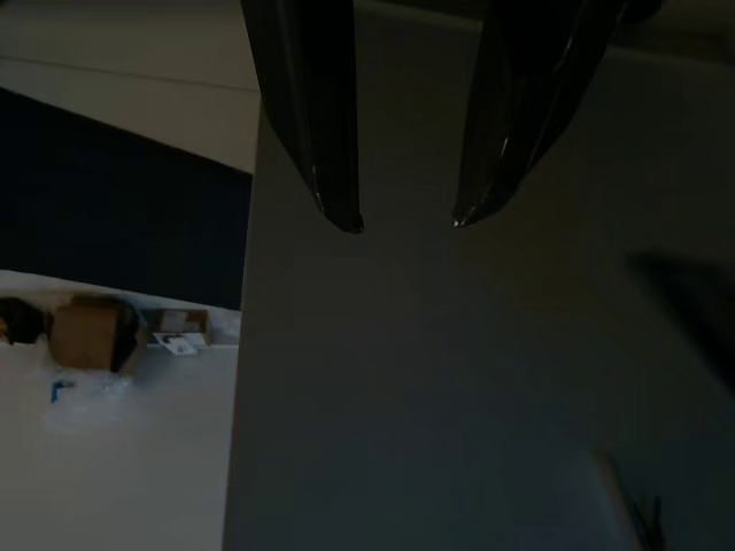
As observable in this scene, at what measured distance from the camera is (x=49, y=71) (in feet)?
3.127

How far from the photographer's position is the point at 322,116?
7.1 centimetres

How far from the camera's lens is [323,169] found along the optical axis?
0.082m

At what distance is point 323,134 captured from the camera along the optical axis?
0.245 feet

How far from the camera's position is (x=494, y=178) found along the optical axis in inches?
3.45

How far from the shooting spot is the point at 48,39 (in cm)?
90.0

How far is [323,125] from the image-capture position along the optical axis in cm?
7.3

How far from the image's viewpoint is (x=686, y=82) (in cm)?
89.0
